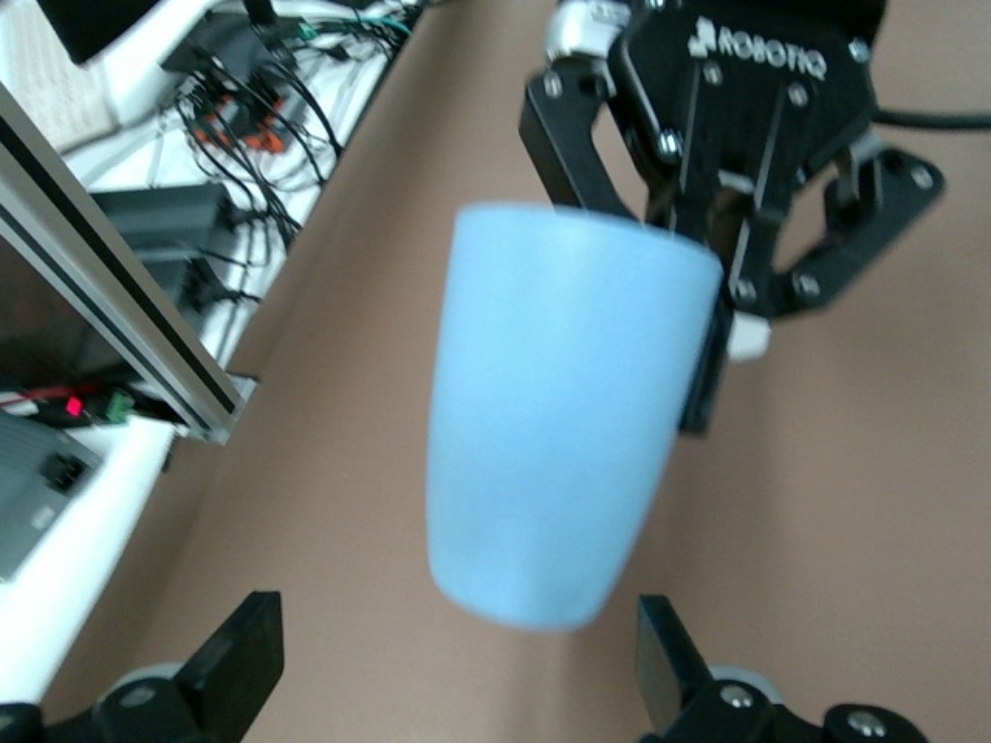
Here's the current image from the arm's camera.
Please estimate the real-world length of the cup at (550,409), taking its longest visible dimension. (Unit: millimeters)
121 mm
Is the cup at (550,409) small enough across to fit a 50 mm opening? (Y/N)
N
